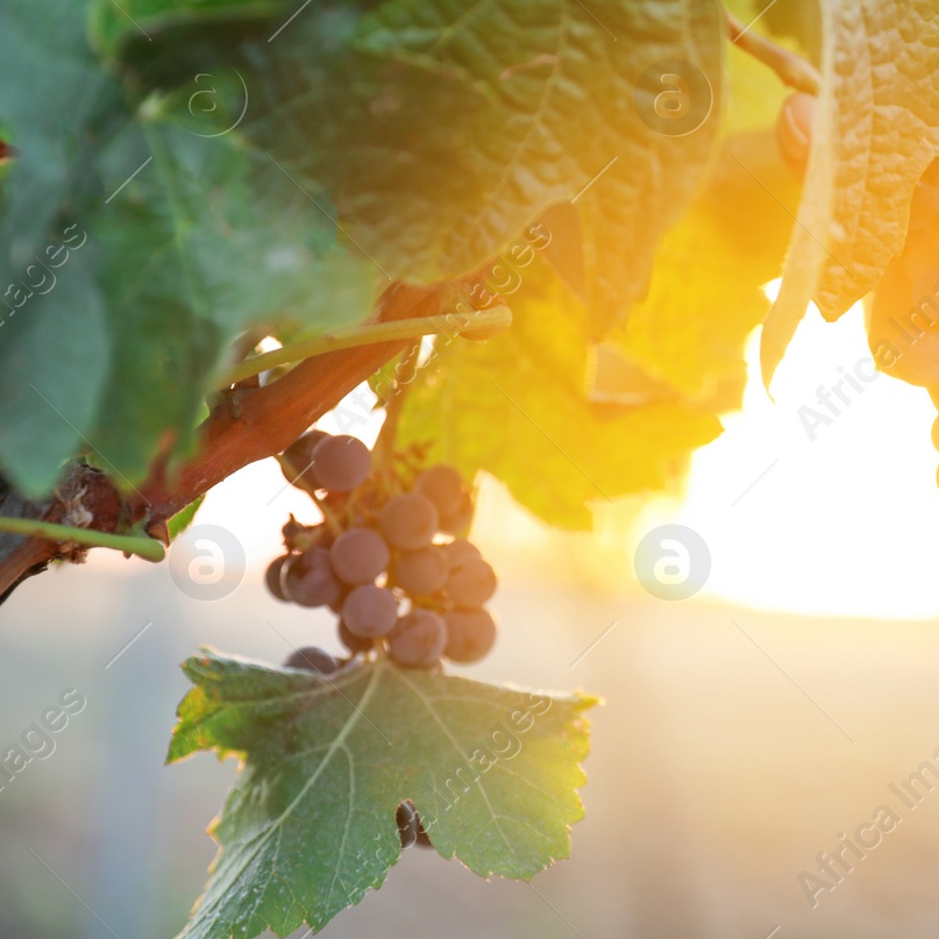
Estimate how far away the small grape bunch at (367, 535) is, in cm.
70.2
